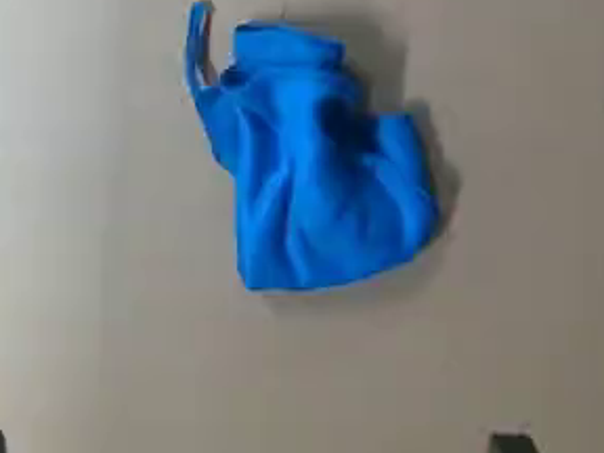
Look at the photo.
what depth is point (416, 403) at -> 49.7 cm
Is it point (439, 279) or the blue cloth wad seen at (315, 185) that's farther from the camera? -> point (439, 279)
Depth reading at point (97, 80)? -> 42.2 cm
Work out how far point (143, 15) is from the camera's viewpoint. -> 40.9 cm
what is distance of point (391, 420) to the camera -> 50.1 cm
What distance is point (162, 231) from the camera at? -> 45.4 cm
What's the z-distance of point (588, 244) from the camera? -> 46.0 cm
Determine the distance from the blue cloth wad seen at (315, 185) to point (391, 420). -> 17.5 cm
